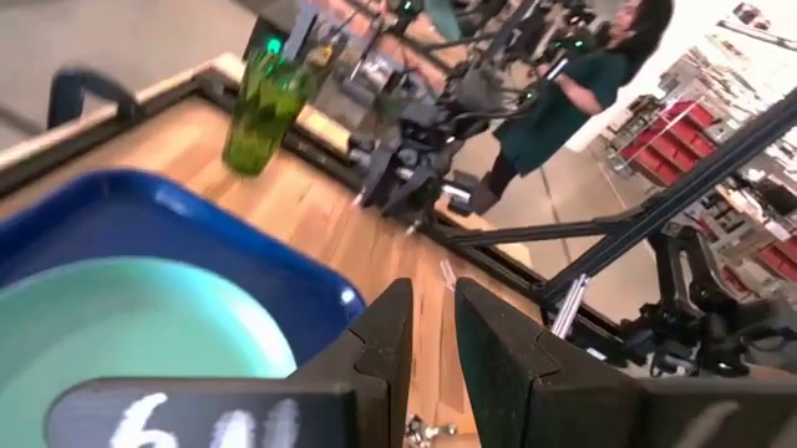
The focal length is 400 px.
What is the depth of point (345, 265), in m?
0.580
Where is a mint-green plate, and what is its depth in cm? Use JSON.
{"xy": [112, 316], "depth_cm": 35.2}
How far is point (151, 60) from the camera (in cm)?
207.8
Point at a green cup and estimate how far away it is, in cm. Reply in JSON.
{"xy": [278, 85], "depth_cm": 51.1}
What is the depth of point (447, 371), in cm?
55.2
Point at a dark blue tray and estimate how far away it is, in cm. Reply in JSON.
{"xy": [120, 213], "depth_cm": 43.5}
